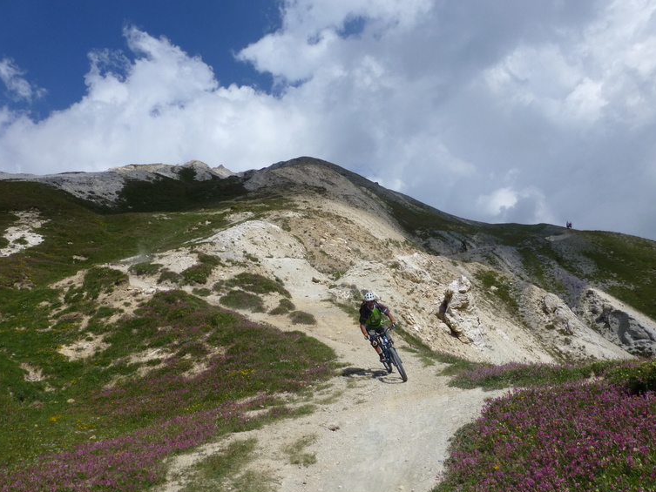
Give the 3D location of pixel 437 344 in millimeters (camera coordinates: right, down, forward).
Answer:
(9948, 8938, 34168)

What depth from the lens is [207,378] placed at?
21308 mm

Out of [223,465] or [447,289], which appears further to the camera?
[447,289]

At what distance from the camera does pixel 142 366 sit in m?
23.5

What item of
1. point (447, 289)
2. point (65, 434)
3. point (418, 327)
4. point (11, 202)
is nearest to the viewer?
point (65, 434)

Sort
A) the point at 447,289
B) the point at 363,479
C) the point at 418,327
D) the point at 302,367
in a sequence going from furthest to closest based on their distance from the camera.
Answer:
the point at 447,289 > the point at 418,327 > the point at 302,367 > the point at 363,479

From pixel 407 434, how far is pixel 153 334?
2048cm

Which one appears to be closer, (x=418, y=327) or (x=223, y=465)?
(x=223, y=465)

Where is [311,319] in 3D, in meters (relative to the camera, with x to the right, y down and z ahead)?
(-1.37, 6.16, 31.79)

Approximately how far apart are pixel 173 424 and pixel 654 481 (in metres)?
15.6

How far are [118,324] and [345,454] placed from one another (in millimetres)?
22630

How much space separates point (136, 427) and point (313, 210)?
5585 cm

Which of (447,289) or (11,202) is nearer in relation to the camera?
(447,289)

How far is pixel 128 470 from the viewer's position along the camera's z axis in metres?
11.0

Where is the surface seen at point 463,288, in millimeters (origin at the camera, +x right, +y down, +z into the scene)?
(15721, 5002, 43905)

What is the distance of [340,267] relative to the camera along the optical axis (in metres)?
50.4

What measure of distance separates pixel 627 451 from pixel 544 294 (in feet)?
221

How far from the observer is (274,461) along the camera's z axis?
11.4 metres

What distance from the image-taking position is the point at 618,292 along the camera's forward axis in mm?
77750

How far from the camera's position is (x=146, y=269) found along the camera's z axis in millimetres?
38377

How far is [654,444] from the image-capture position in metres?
6.56

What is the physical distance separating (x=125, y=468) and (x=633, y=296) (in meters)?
92.9

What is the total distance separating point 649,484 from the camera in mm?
5782
